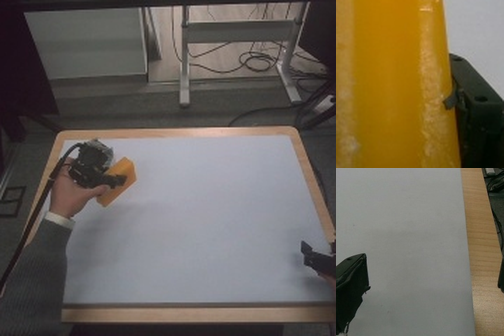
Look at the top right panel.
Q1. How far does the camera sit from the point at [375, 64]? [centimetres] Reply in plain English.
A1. That's 8.2 cm.

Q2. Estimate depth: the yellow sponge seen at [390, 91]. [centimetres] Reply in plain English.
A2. Maybe 8.0 cm.

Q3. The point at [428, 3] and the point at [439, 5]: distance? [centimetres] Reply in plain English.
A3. Roughly 0.3 cm in a straight line.

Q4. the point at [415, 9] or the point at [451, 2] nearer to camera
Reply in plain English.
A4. That's the point at [415, 9].

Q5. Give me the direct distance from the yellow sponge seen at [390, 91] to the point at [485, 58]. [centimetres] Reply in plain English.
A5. Straight line: 19.6 cm.

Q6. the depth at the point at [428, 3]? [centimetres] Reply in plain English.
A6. The point at [428, 3] sits about 9.3 cm away.

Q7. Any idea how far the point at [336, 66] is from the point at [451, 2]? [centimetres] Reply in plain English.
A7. Around 21.2 cm.

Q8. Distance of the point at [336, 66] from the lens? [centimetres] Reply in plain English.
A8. Looks like 8.1 cm.

